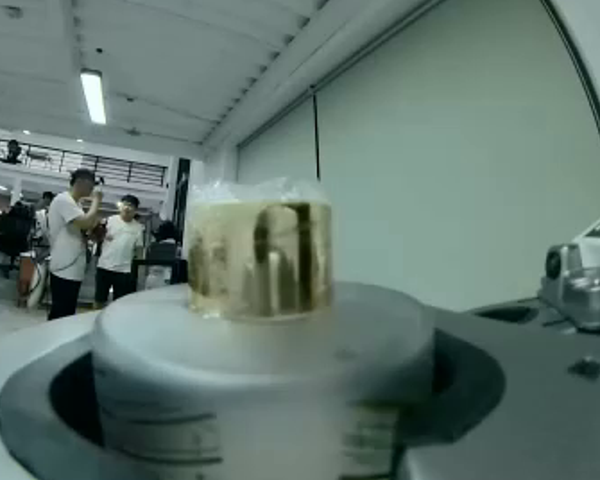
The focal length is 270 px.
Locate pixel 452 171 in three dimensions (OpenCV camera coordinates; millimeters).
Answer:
(805, -320, 1319)

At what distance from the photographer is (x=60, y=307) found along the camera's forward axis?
1.748 m

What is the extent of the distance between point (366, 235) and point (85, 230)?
2.180 meters

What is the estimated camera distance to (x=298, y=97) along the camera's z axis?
91.40 inches

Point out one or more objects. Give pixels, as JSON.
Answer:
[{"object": "container", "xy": [262, 439]}]

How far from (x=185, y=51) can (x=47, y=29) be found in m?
1.372

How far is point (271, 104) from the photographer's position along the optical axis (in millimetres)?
2461

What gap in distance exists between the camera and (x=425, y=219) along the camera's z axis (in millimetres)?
1475

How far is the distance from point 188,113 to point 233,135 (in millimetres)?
737

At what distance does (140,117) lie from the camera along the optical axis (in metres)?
3.185

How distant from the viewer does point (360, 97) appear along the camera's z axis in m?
1.764

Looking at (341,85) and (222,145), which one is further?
(222,145)

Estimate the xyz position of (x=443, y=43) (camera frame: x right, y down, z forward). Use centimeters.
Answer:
(87.9, -105.2, 121.5)

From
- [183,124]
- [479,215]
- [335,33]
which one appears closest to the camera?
[479,215]

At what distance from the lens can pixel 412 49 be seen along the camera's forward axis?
1.375 meters

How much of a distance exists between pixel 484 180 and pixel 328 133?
1.255m

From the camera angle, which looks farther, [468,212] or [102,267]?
[102,267]

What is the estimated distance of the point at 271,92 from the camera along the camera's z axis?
2.294 metres
